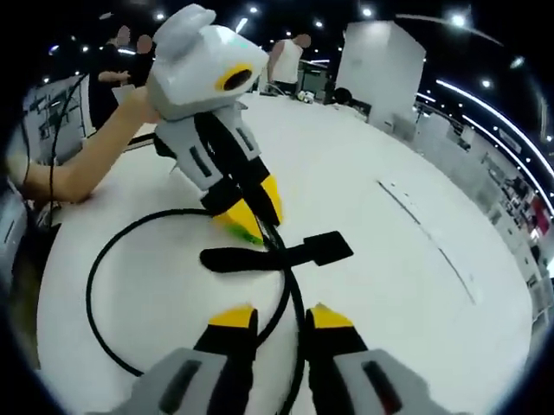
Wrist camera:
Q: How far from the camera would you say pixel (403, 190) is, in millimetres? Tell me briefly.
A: Pixel (403, 190) has a depth from the camera of 296 mm.
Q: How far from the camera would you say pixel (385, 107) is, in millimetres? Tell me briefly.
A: Pixel (385, 107) has a depth from the camera of 1958 mm.
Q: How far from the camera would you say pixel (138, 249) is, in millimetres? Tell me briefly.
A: Pixel (138, 249) has a depth from the camera of 137 mm.
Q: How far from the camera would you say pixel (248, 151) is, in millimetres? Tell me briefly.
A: Pixel (248, 151) has a depth from the camera of 157 mm.
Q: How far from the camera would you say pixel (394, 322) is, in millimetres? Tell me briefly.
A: Pixel (394, 322) has a depth from the camera of 117 mm.
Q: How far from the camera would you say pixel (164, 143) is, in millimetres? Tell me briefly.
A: Pixel (164, 143) has a depth from the camera of 103 mm.
